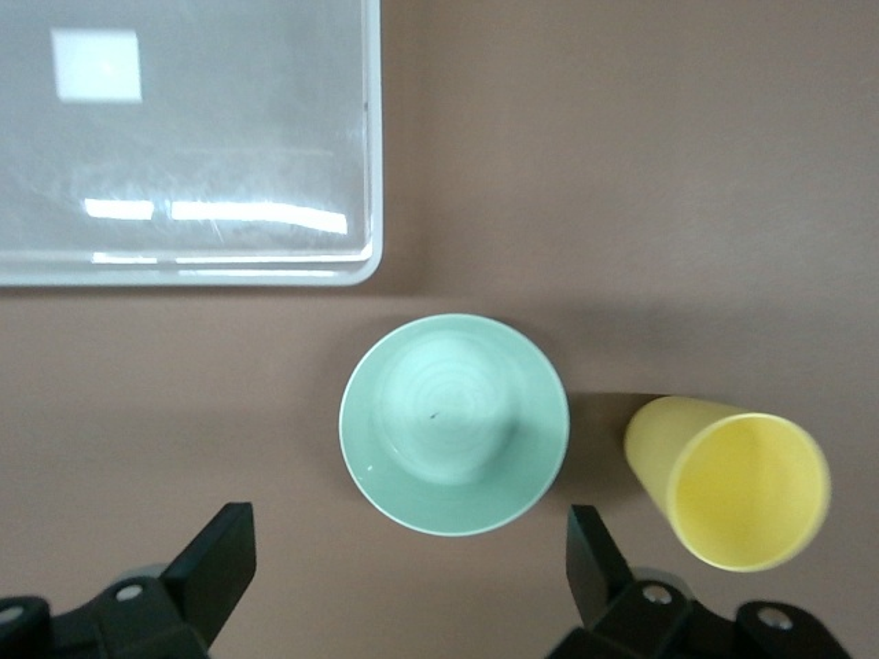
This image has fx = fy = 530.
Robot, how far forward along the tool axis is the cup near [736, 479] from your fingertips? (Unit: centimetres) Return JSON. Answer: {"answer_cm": 14}
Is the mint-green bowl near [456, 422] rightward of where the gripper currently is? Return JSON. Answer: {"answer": true}
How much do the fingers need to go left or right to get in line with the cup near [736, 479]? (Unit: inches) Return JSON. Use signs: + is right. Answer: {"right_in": 7}
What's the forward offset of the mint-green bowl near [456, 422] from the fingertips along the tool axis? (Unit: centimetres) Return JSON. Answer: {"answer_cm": 16}
